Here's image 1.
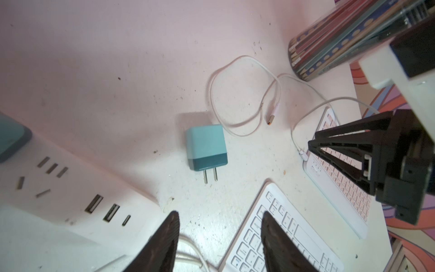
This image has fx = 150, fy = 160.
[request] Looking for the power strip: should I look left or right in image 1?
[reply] Left.
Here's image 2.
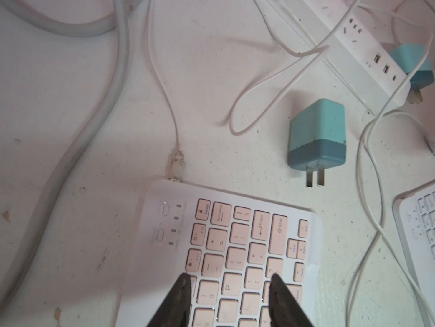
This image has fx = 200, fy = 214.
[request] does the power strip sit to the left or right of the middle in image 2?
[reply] Right.
